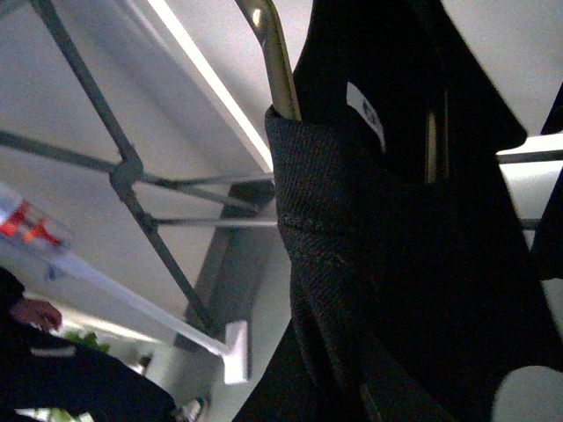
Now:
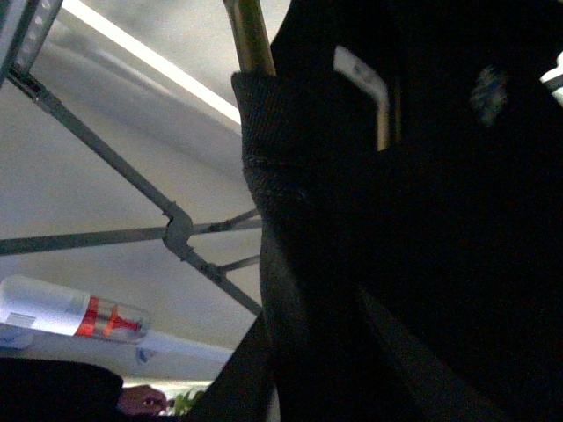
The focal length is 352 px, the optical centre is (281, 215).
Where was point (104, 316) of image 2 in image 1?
[29, 223]
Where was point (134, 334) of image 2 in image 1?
[51, 249]
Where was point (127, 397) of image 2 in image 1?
[24, 306]
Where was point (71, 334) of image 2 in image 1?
out of view
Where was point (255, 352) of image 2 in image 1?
on the gripper
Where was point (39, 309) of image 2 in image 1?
out of view
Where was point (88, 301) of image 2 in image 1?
[19, 203]
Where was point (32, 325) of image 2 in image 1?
out of view
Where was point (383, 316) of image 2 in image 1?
on the gripper
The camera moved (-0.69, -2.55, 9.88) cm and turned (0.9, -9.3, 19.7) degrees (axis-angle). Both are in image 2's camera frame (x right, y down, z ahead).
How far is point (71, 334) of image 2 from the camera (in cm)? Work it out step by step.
In image 1: out of view, so can't triangulate
Depth: about 73.0 cm
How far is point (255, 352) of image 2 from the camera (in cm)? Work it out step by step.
In image 1: it moves with the camera, so can't triangulate
Depth: about 6.5 cm
